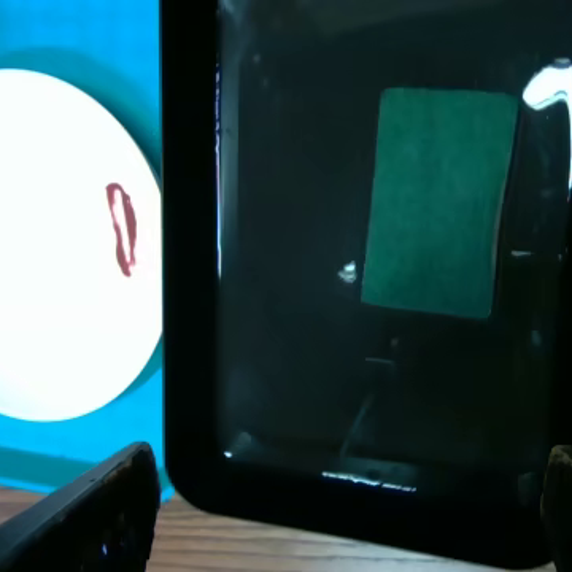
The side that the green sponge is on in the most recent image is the right.
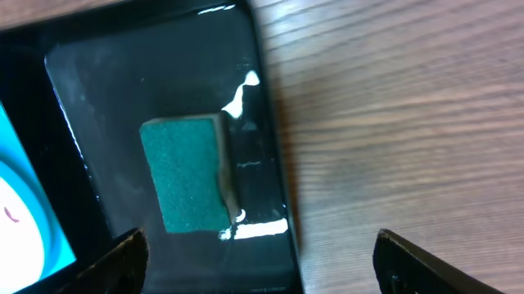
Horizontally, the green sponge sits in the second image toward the left.
